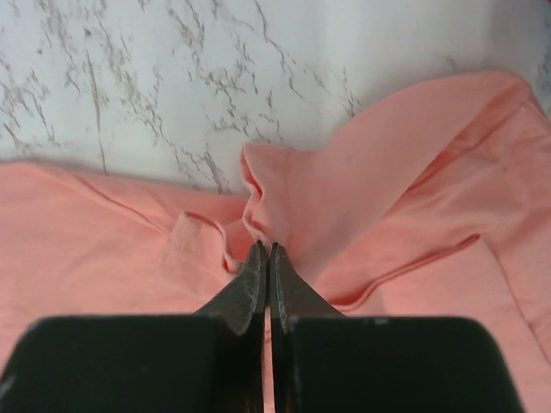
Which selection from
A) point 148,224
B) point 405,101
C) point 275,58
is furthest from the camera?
point 148,224

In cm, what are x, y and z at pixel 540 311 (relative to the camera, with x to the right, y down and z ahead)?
(16.1, 6.3, 20.1)

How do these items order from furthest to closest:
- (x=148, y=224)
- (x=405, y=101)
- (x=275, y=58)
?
(x=148, y=224) → (x=275, y=58) → (x=405, y=101)

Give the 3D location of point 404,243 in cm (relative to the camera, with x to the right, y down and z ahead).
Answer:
(7.8, 2.1, 20.1)

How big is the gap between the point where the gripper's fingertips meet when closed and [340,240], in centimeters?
3.7

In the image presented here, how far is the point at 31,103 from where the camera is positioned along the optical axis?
22.8 centimetres

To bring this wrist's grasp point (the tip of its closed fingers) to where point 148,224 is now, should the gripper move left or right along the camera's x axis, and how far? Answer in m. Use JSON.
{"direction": "left", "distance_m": 0.082}

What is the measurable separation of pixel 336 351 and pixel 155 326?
18 millimetres

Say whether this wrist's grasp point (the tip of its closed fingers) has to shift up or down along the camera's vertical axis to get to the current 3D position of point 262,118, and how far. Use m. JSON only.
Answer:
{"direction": "up", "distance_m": 0.076}

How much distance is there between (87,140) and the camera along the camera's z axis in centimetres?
22.7

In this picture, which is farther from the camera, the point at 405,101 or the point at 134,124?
the point at 134,124

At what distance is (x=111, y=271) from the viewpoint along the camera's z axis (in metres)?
0.238

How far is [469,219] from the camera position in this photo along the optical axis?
0.614 feet

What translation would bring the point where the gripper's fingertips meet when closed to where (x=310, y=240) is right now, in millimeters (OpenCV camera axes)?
(20, -5, 15)

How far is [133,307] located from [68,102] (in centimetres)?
14.8

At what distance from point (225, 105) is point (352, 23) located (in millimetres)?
88

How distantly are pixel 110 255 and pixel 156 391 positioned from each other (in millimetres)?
232

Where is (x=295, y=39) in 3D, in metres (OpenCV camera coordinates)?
(0.013, -0.099, 0.198)

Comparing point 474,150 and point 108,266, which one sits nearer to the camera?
point 474,150

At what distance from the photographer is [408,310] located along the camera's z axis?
208mm

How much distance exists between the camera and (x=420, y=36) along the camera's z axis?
0.188m

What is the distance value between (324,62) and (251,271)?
0.467 ft

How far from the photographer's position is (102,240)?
236mm

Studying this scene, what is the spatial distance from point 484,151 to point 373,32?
0.300 feet

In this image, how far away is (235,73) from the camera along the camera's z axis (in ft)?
0.675

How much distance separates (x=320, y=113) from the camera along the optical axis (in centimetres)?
20.2

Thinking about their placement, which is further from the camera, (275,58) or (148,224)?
(148,224)
